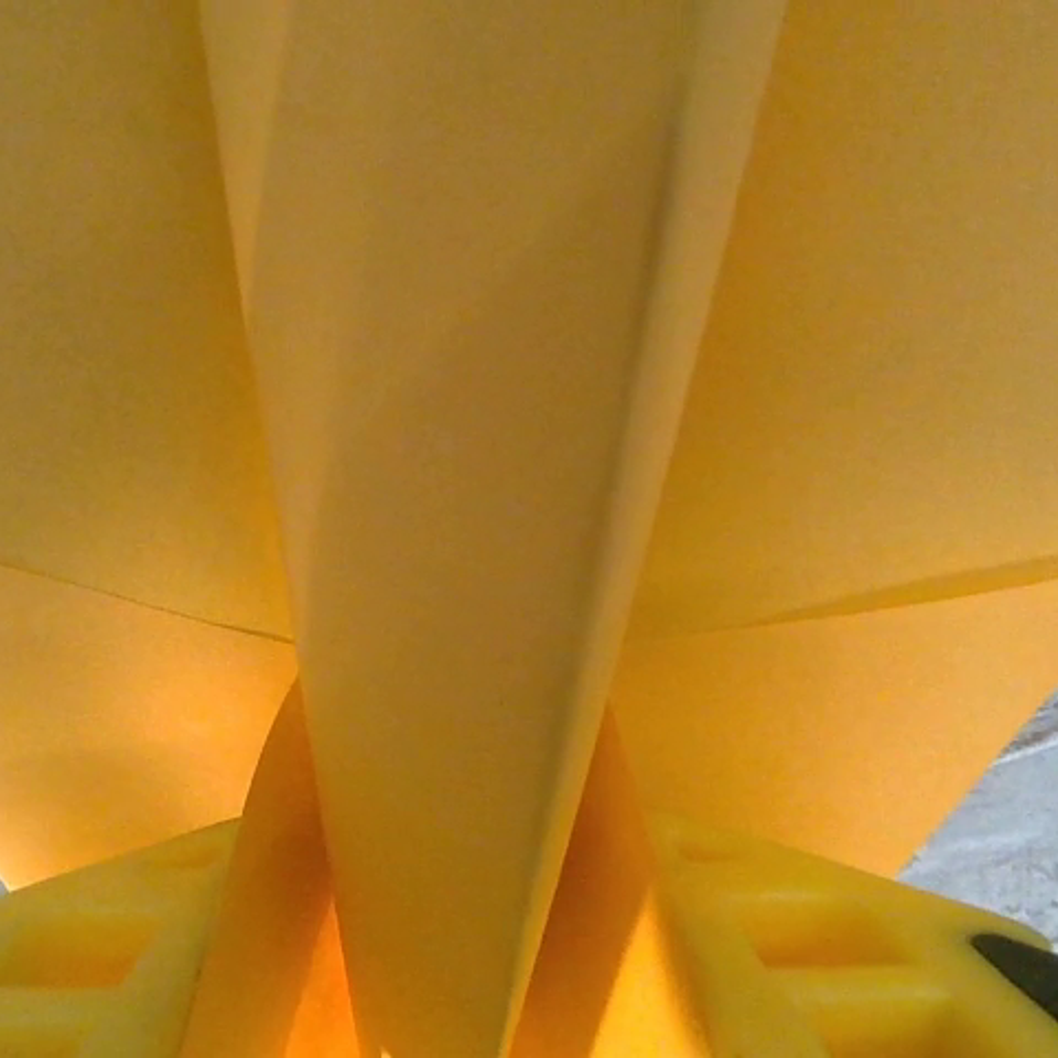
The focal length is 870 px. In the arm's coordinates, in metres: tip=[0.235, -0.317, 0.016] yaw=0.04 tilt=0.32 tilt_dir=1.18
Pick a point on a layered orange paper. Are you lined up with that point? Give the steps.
Layered orange paper: at (768, 298)
Going straight down, the gripper lands at: (441, 855)
Error right in the picture ≈ 0.029 m
Error up in the picture ≈ 0.058 m
Picture right, in the arm's axes = (cos(yaw), sin(yaw)) = (cos(0.04), sin(0.04)) = (0.999, 0.040)
Picture up, in the arm's axes = (-sin(yaw), cos(yaw)) = (-0.040, 0.999)
Move = error right × picture right + error up × picture up = 0.029 × (0.999, 0.040) + 0.058 × (-0.040, 0.999) = (0.027, 0.059) m
Goal = tip + move = (0.235, -0.317) + (0.027, 0.059) = (0.262, -0.258) m
Distance to move = √(0.027² + 0.059²) = 0.065 m
Lined up (within 0.02 m)? 0.065 ≥ 0.02, so no
